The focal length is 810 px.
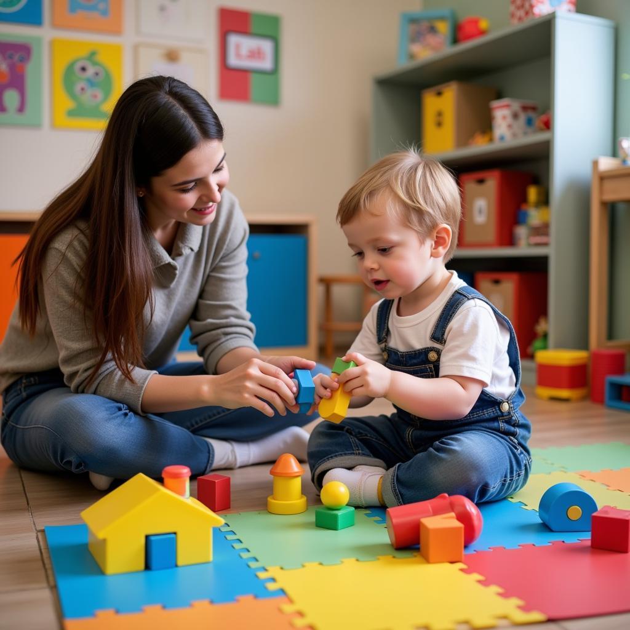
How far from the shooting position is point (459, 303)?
127cm

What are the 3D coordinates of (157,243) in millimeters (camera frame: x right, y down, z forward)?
(-272, -122, 1390)

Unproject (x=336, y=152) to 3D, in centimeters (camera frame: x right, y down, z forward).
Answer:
(9, -72, 359)

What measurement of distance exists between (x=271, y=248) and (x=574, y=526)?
6.84 feet

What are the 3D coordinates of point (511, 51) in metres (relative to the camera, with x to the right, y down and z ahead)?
(0.71, -0.95, 2.89)

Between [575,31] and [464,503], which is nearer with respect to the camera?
[464,503]

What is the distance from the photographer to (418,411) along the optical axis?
1209 millimetres

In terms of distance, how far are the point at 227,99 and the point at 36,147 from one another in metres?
0.79

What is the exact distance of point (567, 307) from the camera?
2.53 m

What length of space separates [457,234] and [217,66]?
2260 millimetres

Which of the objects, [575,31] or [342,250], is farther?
[342,250]

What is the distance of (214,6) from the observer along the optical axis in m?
3.29

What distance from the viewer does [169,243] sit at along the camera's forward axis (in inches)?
58.1

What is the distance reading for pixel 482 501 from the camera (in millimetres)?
1254

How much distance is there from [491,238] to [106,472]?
6.25 feet

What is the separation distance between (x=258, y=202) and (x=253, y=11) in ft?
2.59

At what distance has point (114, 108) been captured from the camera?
129 centimetres

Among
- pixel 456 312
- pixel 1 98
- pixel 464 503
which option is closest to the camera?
pixel 464 503

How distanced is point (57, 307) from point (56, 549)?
42cm

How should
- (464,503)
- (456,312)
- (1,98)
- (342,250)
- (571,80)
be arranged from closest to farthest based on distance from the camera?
(464,503) < (456,312) < (571,80) < (1,98) < (342,250)

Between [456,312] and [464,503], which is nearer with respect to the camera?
[464,503]

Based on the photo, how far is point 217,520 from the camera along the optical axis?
101 cm

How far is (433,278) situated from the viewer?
1.32m
